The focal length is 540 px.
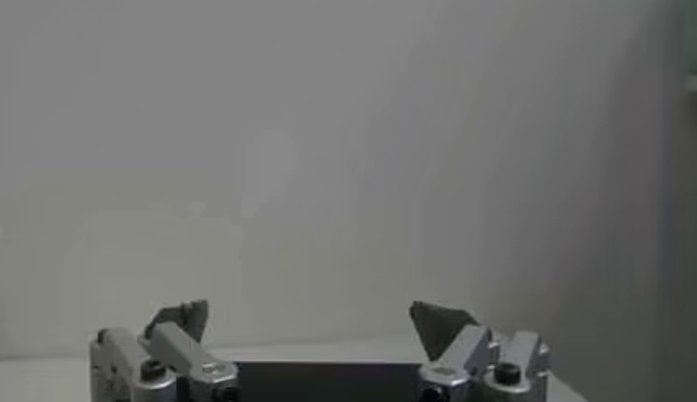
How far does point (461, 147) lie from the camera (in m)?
0.60

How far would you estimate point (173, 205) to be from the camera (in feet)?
1.83

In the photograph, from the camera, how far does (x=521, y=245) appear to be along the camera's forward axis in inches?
24.76

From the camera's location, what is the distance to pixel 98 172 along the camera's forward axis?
0.54m

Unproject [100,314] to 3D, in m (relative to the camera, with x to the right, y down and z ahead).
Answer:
(-0.276, 0.126, 0.569)

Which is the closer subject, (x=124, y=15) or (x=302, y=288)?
(x=124, y=15)

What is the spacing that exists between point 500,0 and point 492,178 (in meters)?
0.19

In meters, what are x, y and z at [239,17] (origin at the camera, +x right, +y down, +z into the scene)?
(-0.114, -0.191, 0.540)

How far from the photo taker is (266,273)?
59.3 cm

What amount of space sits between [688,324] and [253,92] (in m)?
0.57

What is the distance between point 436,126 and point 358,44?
0.12 meters

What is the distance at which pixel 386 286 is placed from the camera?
2.006 ft

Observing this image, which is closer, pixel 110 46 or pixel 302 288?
pixel 110 46

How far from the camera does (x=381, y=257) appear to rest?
60.5 centimetres

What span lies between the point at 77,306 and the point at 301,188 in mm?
282

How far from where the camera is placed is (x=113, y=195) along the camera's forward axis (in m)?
0.55

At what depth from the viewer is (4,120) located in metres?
0.52

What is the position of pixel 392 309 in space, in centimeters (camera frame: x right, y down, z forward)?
(4.7, 12.2, 61.7)

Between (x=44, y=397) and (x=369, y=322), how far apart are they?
1.145ft

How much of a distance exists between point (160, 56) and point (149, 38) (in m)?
0.02

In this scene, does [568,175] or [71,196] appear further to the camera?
[568,175]
